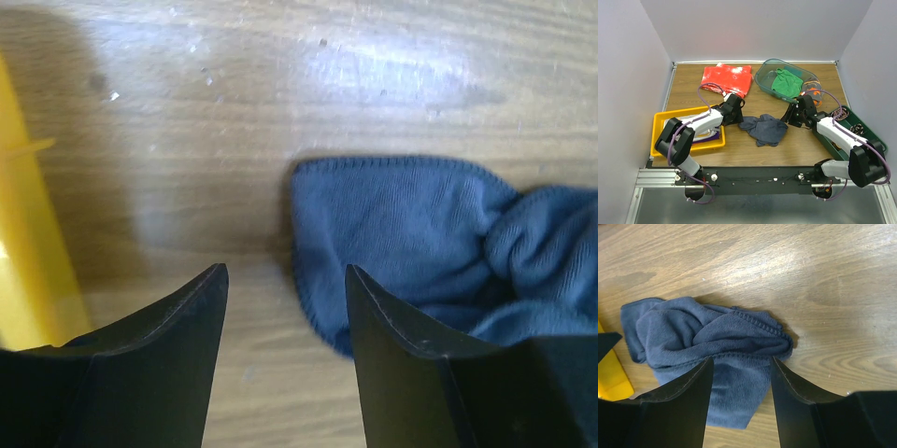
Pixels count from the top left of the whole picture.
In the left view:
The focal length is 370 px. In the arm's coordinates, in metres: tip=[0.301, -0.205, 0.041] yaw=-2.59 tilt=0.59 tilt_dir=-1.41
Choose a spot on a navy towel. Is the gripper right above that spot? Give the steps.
Navy towel: pixel (401, 234)
Where the gripper would land: (273, 249)
Gap right in the image ≈ 0.064 m
Gap up in the image ≈ 0.004 m
Image right, in the arm's axes = (cos(yaw), sin(yaw)) = (cos(-2.59), sin(-2.59)) = (-0.852, -0.524)
Image up, in the arm's axes = (-sin(yaw), cos(yaw)) = (0.524, -0.852)
Move = gap right * image right + gap up * image up = 0.064 * (-0.852, -0.524) + 0.004 * (0.524, -0.852) = (-0.052, -0.037) m
Goal = tip + move = (0.301, -0.205) + (-0.052, -0.037) = (0.249, -0.242) m
Length of the move = sqrt((-0.052)^2 + (-0.037)^2) = 0.064 m
Lined up (within 0.02 m)? 0.064 >= 0.02, so no
